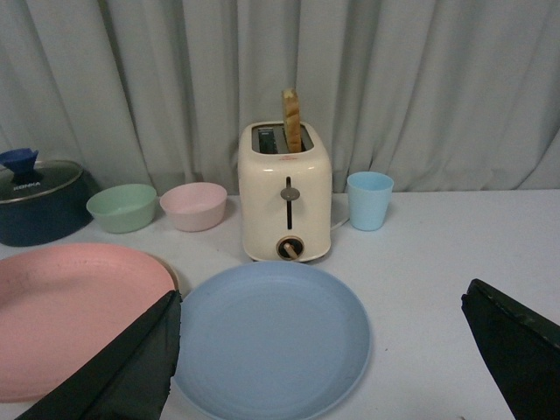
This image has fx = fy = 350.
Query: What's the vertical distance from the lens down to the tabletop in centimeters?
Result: Approximately 33.0 centimeters
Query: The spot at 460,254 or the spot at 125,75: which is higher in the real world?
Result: The spot at 125,75
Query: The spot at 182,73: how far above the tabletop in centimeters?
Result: Approximately 25.0 centimeters
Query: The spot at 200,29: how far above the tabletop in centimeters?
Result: Approximately 31.5 centimeters
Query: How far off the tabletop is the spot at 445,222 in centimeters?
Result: Approximately 0.0 centimeters
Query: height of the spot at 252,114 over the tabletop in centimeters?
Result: Approximately 17.7 centimeters
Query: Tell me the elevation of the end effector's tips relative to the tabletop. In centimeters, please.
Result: Approximately 26.1 centimeters
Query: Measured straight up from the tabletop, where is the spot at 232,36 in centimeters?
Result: Approximately 30.4 centimeters
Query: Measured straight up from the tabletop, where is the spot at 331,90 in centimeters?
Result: Approximately 21.8 centimeters
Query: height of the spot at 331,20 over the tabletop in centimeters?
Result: Approximately 32.3 centimeters
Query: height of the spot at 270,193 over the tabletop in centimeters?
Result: Approximately 12.8 centimeters
